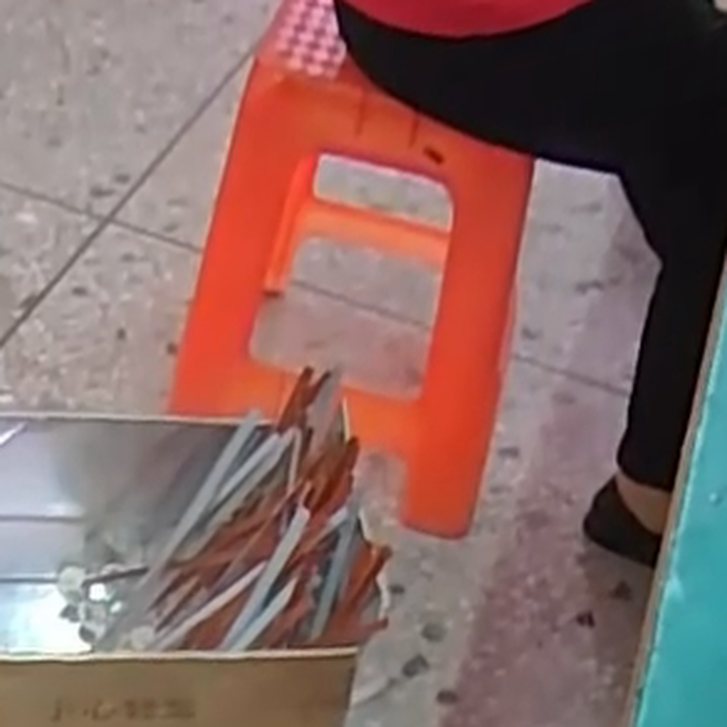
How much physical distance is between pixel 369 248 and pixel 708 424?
1193 mm

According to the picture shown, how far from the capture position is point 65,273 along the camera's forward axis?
5.376 ft

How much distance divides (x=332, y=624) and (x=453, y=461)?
1.297 ft

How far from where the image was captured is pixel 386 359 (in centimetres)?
165.2

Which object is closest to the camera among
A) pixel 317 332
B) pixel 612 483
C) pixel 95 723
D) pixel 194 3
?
pixel 95 723

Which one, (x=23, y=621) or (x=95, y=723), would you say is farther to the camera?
(x=23, y=621)

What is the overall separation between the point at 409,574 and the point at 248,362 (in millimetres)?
273

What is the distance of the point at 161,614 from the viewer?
124.1cm

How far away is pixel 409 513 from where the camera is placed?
1461 mm

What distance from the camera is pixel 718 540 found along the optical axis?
48.3cm

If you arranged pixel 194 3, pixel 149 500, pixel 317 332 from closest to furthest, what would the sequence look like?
pixel 149 500 → pixel 317 332 → pixel 194 3

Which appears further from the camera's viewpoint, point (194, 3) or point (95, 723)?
point (194, 3)

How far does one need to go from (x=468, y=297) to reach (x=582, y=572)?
13.28 inches

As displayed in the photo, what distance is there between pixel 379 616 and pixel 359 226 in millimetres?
726

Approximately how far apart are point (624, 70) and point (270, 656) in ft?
1.754

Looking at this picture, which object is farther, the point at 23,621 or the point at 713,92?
the point at 23,621

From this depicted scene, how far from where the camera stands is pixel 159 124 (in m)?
1.934

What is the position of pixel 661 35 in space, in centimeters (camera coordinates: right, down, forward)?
(22.7, -24.9, 107.9)

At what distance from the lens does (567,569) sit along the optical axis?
4.741 feet

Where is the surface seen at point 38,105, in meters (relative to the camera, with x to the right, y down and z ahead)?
(-0.434, -0.343, 1.863)

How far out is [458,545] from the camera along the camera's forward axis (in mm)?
1452

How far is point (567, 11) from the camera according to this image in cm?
104.5

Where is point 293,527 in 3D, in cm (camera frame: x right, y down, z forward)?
(-5.6, 13.0, 108.2)
